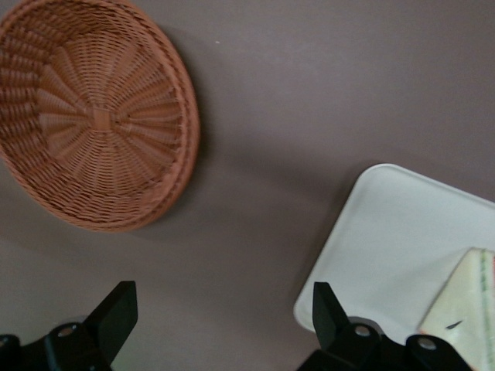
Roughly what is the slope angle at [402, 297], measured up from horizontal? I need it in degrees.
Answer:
0 degrees
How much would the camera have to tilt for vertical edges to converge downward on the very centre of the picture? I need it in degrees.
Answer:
18 degrees
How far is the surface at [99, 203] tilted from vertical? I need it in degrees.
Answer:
40 degrees
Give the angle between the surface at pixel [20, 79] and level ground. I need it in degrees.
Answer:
58 degrees
